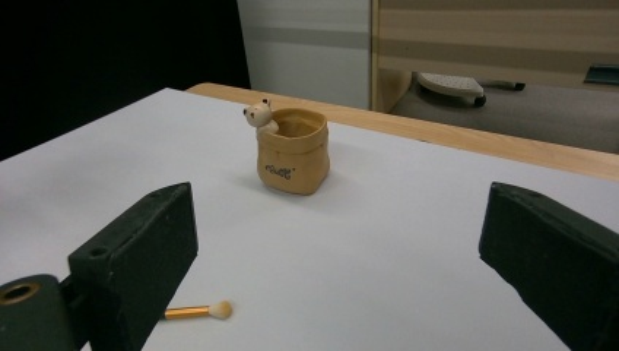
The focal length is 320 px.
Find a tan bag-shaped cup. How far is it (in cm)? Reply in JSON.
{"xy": [292, 154], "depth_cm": 32.6}
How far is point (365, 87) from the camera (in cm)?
158.2
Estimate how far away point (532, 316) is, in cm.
22.7
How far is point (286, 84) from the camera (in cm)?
179.6
